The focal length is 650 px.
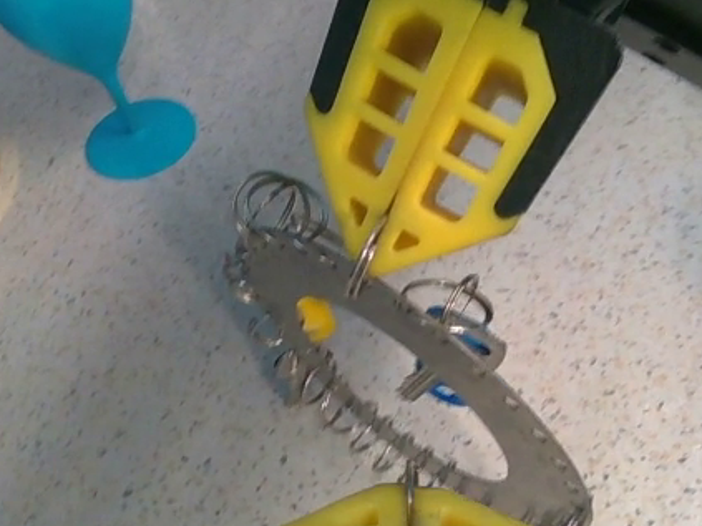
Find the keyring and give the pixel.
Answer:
[536, 453]

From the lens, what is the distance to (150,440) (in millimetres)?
319

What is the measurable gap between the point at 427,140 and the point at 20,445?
29.2 centimetres

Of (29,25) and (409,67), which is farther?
(29,25)

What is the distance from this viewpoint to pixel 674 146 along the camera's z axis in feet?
1.235

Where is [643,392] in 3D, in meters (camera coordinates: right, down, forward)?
(0.139, 0.061, 0.294)

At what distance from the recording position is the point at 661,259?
33.4 cm

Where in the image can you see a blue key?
(447,394)

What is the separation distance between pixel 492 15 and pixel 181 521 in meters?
0.263

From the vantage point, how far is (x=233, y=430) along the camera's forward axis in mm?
316

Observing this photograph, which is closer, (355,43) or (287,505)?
(355,43)

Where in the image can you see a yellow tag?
[316, 317]

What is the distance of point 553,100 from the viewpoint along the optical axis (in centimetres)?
11.4

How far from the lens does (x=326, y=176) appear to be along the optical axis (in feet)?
0.456

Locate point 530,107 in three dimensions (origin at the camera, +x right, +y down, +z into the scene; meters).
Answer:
(0.032, -0.028, 0.116)

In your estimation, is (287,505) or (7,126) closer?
(287,505)

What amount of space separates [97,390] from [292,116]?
21.2cm

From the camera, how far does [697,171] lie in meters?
0.363

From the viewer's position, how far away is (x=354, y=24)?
0.123m

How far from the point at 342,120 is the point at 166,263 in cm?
27.2
